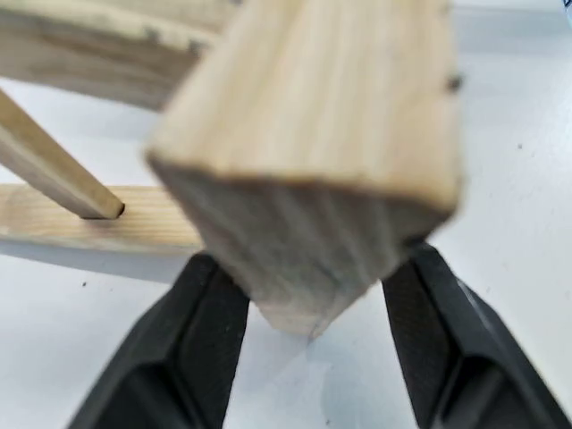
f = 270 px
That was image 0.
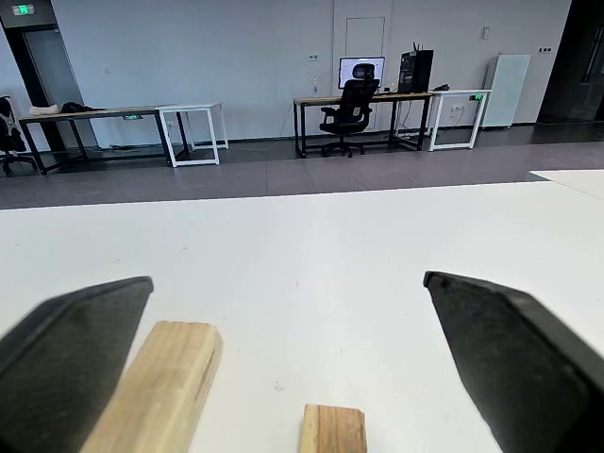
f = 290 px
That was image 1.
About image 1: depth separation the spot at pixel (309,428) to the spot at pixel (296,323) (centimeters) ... 8.3
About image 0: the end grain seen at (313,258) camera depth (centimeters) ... 5.7
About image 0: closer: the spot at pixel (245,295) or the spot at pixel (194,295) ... spot at pixel (194,295)
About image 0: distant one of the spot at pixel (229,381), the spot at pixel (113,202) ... spot at pixel (113,202)
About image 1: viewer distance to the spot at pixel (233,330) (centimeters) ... 19.4
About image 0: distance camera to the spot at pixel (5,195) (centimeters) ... 17.0
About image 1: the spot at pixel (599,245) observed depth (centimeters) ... 26.8
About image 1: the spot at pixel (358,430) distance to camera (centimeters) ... 11.1
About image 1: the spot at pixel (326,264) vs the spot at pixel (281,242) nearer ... spot at pixel (326,264)
